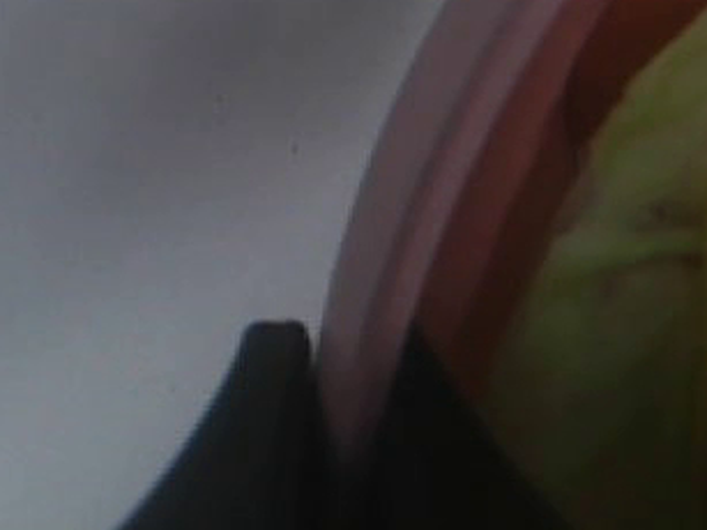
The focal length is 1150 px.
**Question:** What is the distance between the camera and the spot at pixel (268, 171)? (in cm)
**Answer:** It's 25.6 centimeters away.

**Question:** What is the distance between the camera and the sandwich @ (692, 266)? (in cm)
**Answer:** It's 12.2 centimeters away.

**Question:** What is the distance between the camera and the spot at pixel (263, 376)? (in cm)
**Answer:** It's 10.3 centimeters away.

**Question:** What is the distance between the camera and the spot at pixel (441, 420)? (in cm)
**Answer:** It's 9.7 centimeters away.

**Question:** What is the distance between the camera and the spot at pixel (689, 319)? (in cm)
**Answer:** It's 12.3 centimeters away.

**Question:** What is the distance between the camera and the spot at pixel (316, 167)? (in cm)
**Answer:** It's 26.0 centimeters away.

